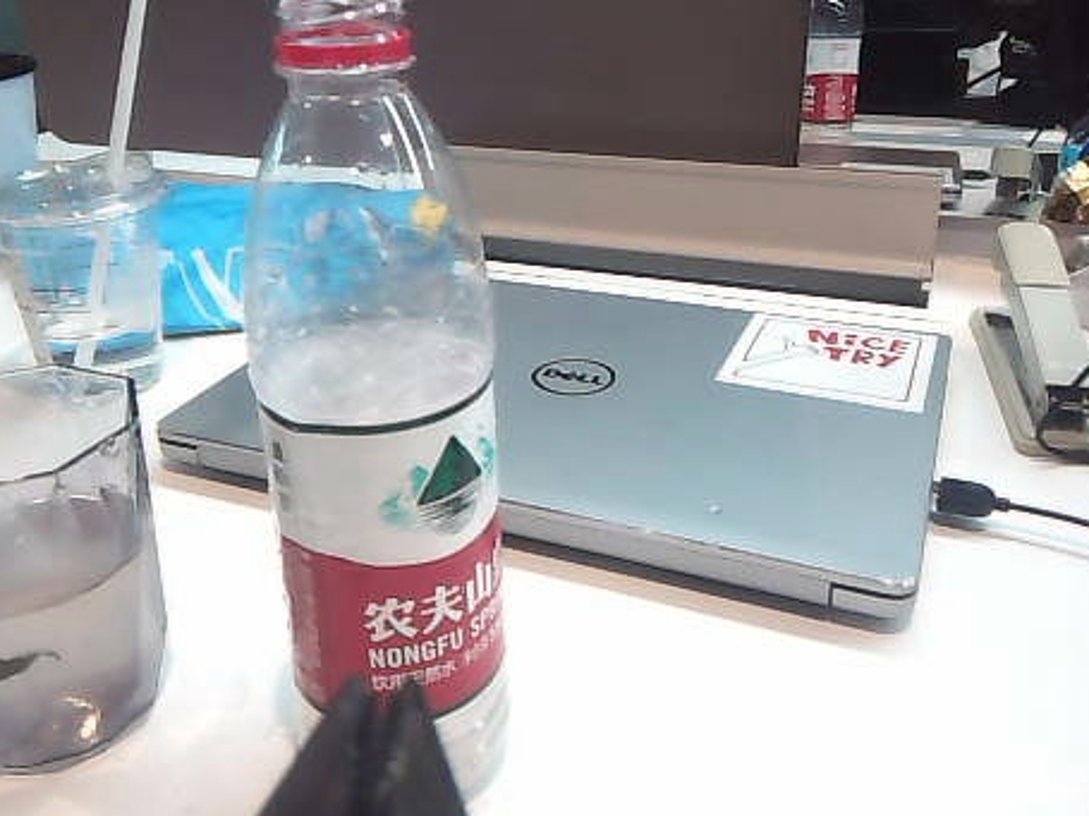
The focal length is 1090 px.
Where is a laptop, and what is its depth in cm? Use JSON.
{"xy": [743, 448], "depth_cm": 44.6}
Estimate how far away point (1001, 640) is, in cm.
36.6
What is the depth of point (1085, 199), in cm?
69.6
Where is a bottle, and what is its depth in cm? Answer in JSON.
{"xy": [369, 321], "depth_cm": 25.1}
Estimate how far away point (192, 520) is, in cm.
45.1
